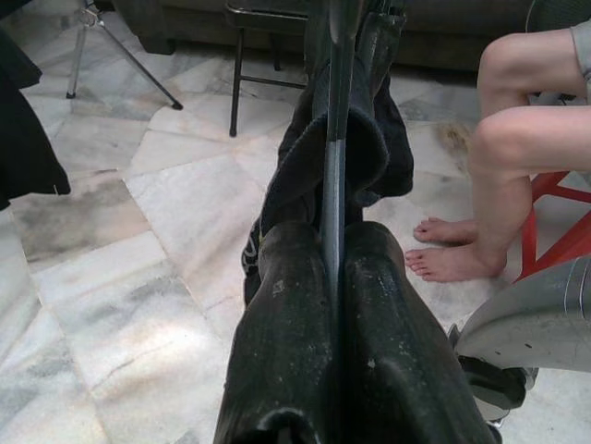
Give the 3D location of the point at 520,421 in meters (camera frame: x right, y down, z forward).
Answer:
(0.471, 0.423, 0.797)

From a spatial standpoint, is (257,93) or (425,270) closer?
(425,270)

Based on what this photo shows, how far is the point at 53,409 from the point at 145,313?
0.829ft

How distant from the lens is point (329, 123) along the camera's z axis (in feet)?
0.296

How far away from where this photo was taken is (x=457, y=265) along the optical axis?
920mm

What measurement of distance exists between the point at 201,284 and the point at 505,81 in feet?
2.607

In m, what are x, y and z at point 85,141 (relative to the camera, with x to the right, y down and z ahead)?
(-0.730, -0.274, 1.275)

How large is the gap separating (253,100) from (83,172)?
62.8 centimetres

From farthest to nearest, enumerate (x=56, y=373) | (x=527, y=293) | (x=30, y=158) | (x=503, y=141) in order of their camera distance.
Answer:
1. (x=30, y=158)
2. (x=56, y=373)
3. (x=503, y=141)
4. (x=527, y=293)

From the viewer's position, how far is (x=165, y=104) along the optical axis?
138.9 centimetres

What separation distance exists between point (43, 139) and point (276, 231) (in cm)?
108.5

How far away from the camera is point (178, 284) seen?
943 millimetres

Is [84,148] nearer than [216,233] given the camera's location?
No

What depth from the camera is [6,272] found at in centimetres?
97.1

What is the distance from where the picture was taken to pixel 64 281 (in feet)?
3.124

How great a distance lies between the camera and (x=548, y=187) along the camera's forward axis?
944 mm

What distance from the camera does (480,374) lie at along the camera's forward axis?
1.242 ft

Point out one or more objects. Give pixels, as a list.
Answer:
- garment [368, 139]
